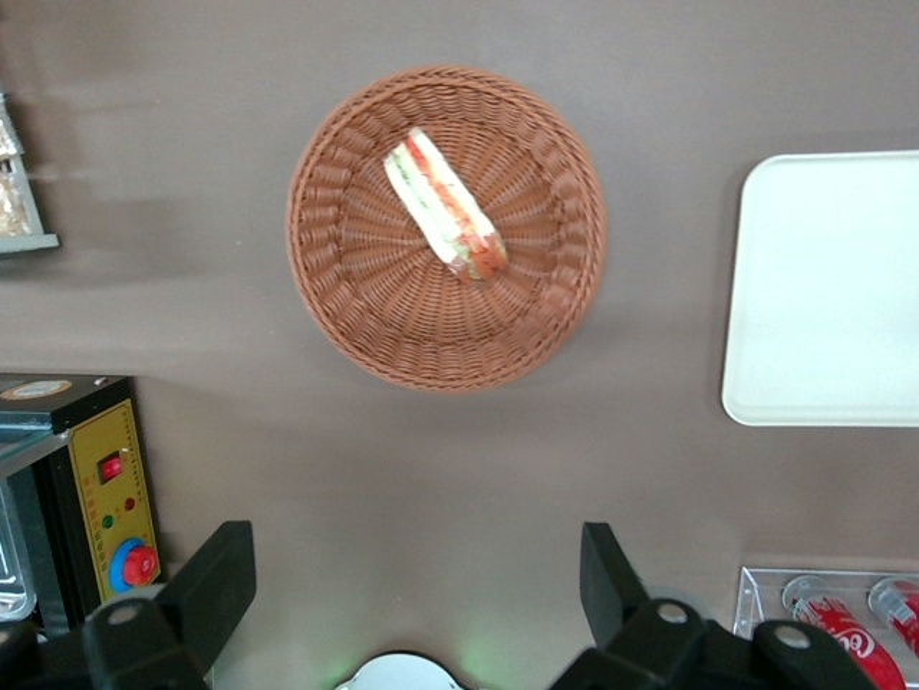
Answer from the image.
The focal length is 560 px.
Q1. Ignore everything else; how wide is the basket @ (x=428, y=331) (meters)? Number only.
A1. 0.290

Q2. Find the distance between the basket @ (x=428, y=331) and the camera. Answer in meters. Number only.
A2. 0.576

